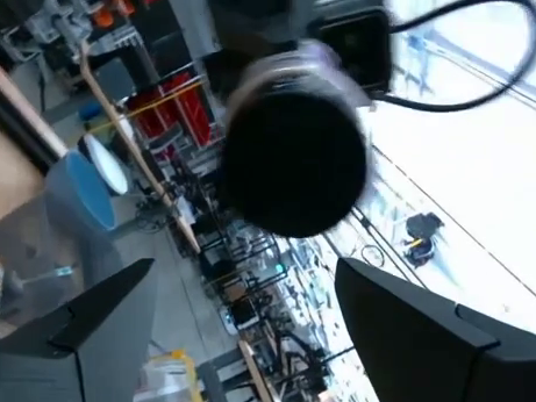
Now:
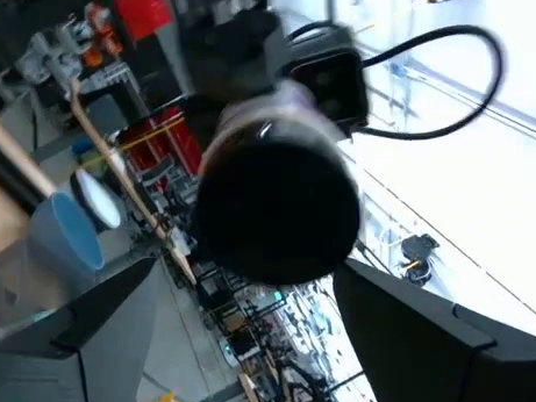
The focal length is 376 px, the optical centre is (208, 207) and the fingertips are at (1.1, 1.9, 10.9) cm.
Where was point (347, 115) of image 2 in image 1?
[368, 82]
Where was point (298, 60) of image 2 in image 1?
[325, 20]
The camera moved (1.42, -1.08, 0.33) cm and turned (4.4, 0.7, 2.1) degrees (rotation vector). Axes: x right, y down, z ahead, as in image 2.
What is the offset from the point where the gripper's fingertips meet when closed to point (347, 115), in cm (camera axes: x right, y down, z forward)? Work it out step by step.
Match in image 1: (368, 82)
Lens distortion: small
Without the rotation = (368, 82) rotated by (-4.4, -0.7, -2.1) degrees = (355, 108)
Shift in x = 355 − 347 = 8 px, too small to triangulate
Depth by eye ≈ 25.1 cm
Right of the camera = (x − centre x) × depth / focal length = (347 − 208) × 25.1 / 376 = 9.3 cm
Down from the camera = (y − centre y) × depth / focal length = (115 − 207) × 25.1 / 376 = -6.1 cm
From the fingertips = (right, down, depth) − fingertips = (9.3, -6.1, 25.1) − (1.1, 1.9, 10.9) = (8.2, -8.0, 14.2) cm
Is that point where the fingertips would close? no
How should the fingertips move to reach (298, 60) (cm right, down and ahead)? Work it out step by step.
Match in image 1: (325, 20)
Lens distortion: too large to triangulate
Depth by eye ≈ 24.1 cm
Right of the camera = (x − centre x) × depth / focal length = (298 − 208) × 24.1 / 376 = 5.8 cm
Down from the camera = (y − centre y) × depth / focal length = (60 − 207) × 24.1 / 376 = -9.4 cm
From the fingertips = (right, down, depth) − fingertips = (5.8, -9.4, 24.1) − (1.1, 1.9, 10.9) = (4.7, -11.3, 13.2) cm
Is that point where the fingertips would close? no
